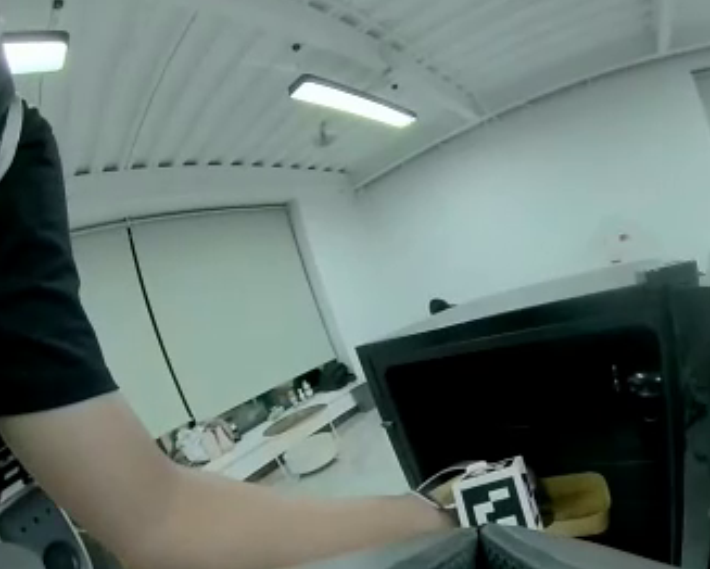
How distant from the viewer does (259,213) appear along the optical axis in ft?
13.610

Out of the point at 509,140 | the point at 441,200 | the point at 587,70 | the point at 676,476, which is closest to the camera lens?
the point at 676,476

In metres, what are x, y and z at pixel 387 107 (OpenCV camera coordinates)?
(0.193, -1.501, 2.796)

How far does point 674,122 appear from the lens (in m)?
2.146

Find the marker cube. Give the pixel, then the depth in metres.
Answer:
(493, 498), 0.219 metres

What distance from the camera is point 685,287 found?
0.145 m

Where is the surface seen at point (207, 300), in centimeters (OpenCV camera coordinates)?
(-151.7, 12.4, 355.1)

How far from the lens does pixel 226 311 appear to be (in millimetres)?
3640

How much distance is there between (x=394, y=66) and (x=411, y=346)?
10.106ft

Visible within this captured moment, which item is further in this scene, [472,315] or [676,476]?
[472,315]

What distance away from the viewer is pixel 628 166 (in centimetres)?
251.0

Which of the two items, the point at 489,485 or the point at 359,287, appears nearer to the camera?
the point at 489,485

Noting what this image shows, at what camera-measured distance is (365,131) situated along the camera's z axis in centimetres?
390.2

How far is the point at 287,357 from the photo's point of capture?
3876 mm

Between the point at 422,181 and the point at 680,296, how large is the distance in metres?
4.367

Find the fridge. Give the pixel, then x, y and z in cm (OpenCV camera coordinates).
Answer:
[533,411], at (21.9, 15.9, 35.1)

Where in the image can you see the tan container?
(574, 507)

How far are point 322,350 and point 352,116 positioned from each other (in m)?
2.640

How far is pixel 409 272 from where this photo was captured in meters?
4.507

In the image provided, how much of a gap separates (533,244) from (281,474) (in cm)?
354.6
